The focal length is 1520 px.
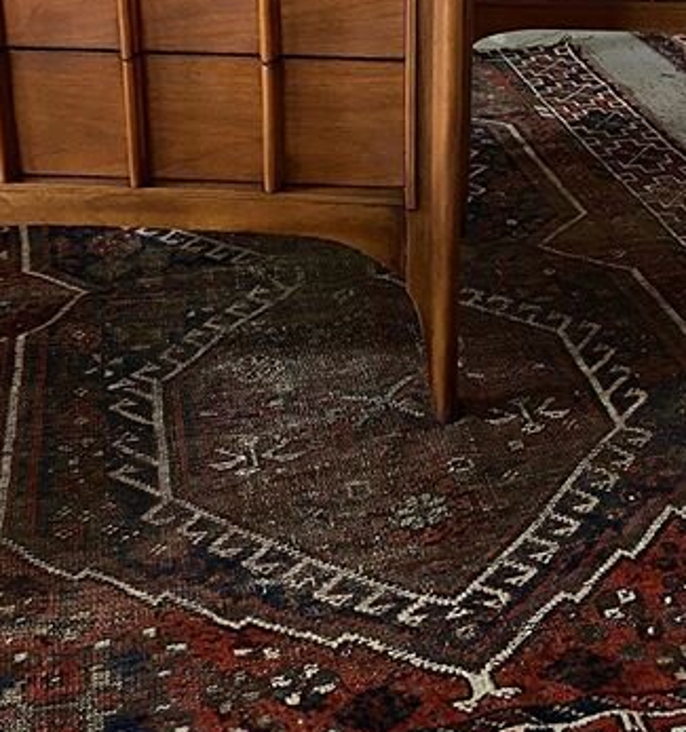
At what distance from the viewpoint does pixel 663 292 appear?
1883mm

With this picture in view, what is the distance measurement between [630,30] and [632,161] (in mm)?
208

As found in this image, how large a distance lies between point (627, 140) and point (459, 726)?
54.2 inches

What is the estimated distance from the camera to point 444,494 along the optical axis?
1484 mm

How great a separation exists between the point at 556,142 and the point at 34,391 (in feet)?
3.35

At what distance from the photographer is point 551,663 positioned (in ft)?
4.11

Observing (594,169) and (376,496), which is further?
(594,169)

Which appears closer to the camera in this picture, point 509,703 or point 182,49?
point 509,703

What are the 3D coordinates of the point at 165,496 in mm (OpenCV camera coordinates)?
(-170, 125, 1488)

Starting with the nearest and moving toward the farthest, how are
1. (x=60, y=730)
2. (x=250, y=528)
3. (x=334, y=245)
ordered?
(x=60, y=730) → (x=250, y=528) → (x=334, y=245)

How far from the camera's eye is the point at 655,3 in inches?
85.9

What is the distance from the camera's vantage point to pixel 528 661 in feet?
4.12

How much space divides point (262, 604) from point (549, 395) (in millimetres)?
465

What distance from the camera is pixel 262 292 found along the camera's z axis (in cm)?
189

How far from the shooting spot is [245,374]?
5.59 feet

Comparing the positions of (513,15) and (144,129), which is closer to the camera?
(144,129)

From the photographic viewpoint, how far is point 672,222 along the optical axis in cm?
208

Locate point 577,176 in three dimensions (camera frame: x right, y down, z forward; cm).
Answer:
(35, -28, 223)

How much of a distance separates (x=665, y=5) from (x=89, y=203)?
39.6 inches

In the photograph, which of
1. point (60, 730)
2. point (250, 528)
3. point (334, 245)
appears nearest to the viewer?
point (60, 730)

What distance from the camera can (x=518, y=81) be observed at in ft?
8.61

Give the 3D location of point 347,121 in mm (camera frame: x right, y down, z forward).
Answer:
(4, -247, 1522)

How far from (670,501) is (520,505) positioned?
0.14 metres
